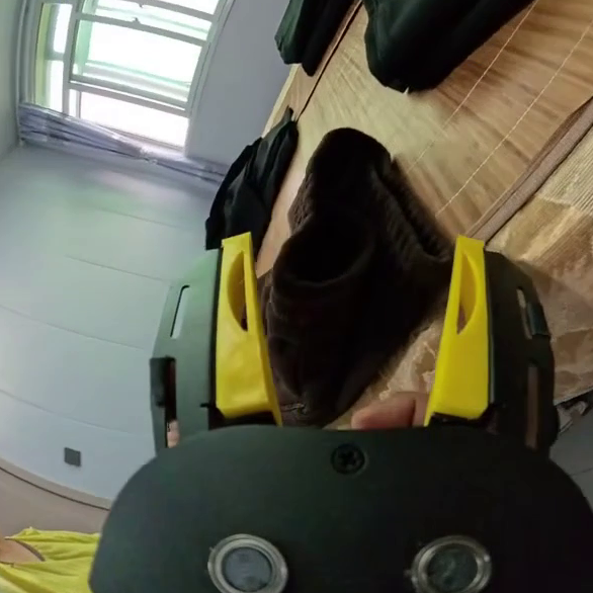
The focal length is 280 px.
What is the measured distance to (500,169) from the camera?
0.453ft

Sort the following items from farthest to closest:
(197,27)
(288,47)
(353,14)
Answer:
(197,27), (288,47), (353,14)

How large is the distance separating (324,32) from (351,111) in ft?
1.674

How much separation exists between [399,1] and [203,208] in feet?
8.554

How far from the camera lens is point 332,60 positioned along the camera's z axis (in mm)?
567

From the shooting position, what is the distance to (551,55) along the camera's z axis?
0.085m

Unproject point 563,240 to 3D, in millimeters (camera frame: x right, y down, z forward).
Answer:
(140, -24, 103)

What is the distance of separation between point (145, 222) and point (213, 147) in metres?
0.899

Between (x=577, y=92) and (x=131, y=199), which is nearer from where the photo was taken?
(x=577, y=92)

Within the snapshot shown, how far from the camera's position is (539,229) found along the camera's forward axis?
0.376ft

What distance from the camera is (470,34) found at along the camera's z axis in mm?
138

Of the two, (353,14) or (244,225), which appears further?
(244,225)

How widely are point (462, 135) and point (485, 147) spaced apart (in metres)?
0.030

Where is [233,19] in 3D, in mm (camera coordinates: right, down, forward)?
(-585, -1910, 1385)

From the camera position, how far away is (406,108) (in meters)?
0.248

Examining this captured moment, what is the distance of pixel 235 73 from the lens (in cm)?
173.6

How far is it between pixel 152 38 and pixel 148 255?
5.757 ft

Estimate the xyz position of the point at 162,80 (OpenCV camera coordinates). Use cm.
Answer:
(-126.2, -173.6, 184.5)

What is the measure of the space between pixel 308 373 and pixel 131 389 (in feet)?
5.828

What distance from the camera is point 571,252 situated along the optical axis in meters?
0.100

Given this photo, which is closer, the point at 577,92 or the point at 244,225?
the point at 577,92

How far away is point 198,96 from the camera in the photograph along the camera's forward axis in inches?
75.32

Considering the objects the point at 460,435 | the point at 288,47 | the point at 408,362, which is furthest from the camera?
the point at 288,47
